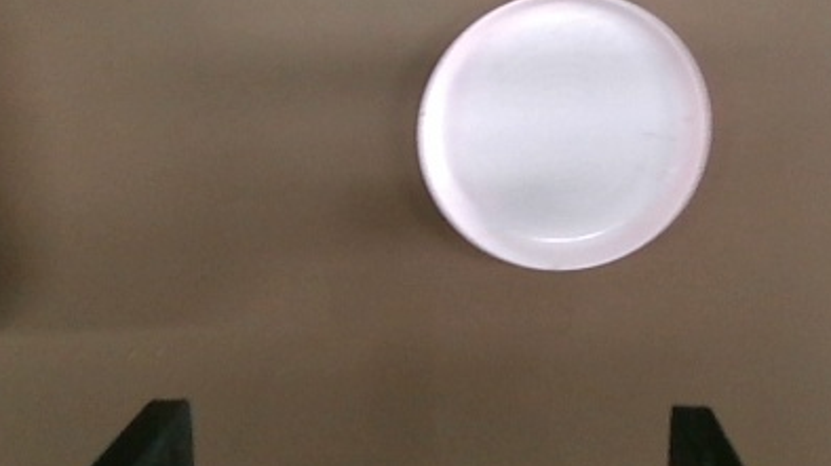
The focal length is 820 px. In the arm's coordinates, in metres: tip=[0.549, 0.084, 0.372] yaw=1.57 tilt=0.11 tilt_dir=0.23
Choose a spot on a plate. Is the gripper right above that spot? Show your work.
Plate: at (564, 125)
Spot straight below the gripper: (455, 95)
Gap right in the image: about 0.071 m
Gap up in the image: about -0.022 m
Image right, in the arm's axes = (cos(yaw), sin(yaw)) = (cos(1.57), sin(1.57)) = (0.001, 1.000)
Image up, in the arm's axes = (-sin(yaw), cos(yaw)) = (-1.000, 0.001)
Move = gap right * image right + gap up * image up = 0.071 * (0.001, 1.000) + (-0.022) * (-1.000, 0.001) = (0.022, 0.071) m
Target = tip + move = (0.549, 0.084) + (0.022, 0.071) = (0.571, 0.155) m
Length of the move = sqrt(0.022^2 + 0.071^2) = 0.074 m
Lined up (within 0.02 m)? 0.074 >= 0.02, so no
